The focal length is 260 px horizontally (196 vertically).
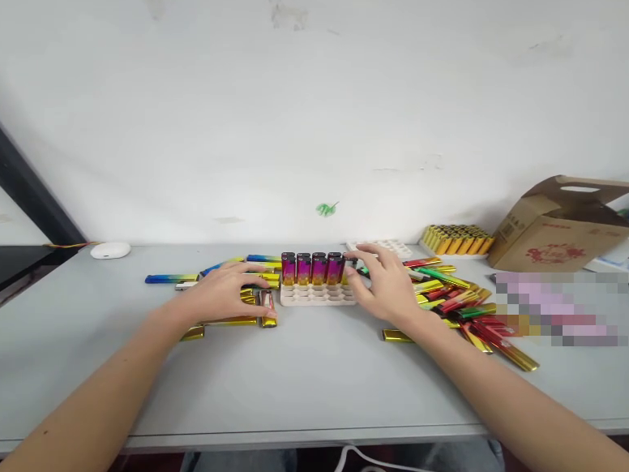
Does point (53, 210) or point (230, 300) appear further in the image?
point (53, 210)

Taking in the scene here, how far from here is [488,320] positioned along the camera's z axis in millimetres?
364

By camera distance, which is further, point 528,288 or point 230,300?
point 528,288

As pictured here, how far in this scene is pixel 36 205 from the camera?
0.442 m

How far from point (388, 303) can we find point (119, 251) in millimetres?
493

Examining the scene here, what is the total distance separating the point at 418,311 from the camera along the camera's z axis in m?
0.309

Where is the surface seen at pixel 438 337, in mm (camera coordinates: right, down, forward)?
(139, 150, 283)

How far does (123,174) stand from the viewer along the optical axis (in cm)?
43.4

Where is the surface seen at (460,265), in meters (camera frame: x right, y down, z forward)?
(0.282, 0.077, 0.505)

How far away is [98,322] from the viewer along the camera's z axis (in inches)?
12.61

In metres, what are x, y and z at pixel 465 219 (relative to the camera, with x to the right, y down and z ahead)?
(0.319, -0.045, 0.563)

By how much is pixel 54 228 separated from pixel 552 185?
0.897m

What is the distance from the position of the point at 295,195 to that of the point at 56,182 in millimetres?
413

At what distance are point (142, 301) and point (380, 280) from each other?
0.339 metres

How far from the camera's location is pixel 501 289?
459 millimetres

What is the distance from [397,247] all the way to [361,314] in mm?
246

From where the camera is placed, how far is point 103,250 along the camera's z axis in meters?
0.467

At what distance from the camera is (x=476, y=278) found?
0.475 meters

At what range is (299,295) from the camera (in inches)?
15.35

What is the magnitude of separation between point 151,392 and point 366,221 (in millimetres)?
472
